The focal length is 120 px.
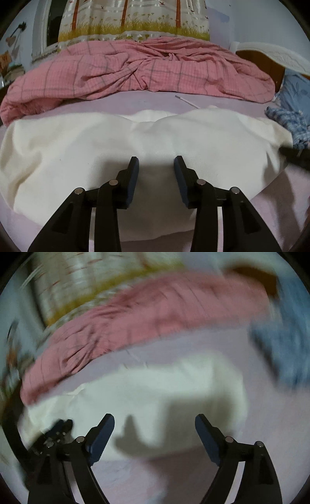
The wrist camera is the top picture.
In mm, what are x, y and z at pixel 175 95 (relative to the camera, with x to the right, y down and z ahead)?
(74, -117, 396)

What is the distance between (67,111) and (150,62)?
0.364 metres

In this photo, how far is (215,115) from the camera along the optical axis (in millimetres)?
198

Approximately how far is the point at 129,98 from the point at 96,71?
0.169 meters

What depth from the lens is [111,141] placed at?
0.152 metres

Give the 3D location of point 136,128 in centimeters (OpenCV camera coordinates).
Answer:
(-2.7, -0.1, 17.9)

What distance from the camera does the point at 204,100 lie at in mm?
368

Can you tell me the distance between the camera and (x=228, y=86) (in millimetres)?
422

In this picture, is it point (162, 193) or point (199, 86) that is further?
point (199, 86)

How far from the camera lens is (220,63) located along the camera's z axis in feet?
1.383

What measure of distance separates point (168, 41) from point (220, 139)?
0.607m

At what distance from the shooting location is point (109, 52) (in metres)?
0.428

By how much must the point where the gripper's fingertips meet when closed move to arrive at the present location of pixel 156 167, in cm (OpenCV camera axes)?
(0.3, 0.9, 0.0)

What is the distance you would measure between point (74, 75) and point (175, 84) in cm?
36.4

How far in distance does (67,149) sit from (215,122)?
0.234 metres

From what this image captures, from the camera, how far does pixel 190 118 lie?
19.4 cm

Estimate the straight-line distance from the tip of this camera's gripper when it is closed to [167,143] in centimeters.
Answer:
3.4

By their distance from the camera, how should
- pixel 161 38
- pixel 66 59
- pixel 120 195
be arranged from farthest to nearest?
pixel 161 38 → pixel 66 59 → pixel 120 195

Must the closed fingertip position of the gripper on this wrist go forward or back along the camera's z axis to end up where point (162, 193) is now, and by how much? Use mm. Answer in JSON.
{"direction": "back", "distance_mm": 23}

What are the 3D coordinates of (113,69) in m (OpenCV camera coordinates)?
(-0.154, -0.230, 0.397)

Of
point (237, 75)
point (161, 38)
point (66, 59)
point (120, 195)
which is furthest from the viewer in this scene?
point (161, 38)

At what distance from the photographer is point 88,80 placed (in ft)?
1.144

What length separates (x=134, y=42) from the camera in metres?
0.529

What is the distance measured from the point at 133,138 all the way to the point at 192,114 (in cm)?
11.2

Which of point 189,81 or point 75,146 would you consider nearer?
point 75,146

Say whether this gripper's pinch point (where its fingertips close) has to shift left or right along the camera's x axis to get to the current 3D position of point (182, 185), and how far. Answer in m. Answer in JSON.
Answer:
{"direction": "right", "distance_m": 0.024}

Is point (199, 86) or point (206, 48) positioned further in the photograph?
point (206, 48)
